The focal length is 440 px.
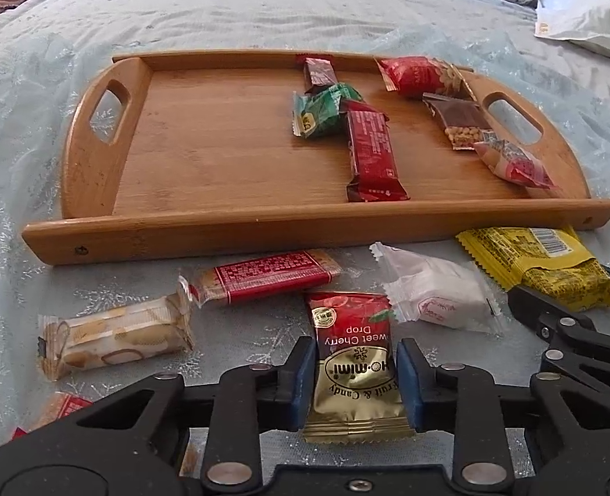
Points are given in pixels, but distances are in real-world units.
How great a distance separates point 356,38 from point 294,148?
0.321 meters

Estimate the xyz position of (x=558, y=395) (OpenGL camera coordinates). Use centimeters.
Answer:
(5.3, -3.2, -7.8)

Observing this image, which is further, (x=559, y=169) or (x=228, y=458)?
(x=559, y=169)

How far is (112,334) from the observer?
0.537 feet

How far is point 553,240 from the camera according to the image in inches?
9.01

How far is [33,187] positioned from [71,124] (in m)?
0.048

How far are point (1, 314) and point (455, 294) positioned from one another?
0.219 metres

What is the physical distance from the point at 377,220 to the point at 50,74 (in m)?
0.328

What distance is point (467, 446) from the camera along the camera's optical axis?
65 millimetres

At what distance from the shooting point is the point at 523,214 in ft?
0.782

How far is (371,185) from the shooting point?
0.815ft

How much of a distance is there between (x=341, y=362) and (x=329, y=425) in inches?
0.91

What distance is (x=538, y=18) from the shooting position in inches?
40.06

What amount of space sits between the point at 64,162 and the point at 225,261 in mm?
110

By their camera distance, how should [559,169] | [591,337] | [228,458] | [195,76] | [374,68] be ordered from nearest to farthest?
1. [228,458]
2. [591,337]
3. [559,169]
4. [195,76]
5. [374,68]

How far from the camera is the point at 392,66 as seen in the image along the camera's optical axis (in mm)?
367

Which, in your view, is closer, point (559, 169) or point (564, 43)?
point (559, 169)

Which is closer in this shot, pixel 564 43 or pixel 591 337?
pixel 591 337

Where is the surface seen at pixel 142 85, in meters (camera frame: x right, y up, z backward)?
(-0.144, 0.138, -0.339)

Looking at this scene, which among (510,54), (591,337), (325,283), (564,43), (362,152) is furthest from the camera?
(564,43)

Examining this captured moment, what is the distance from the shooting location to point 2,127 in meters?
0.274

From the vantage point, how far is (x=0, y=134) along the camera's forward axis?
0.270 meters

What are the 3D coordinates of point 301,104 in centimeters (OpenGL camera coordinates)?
(-0.4, 10.8, -31.7)
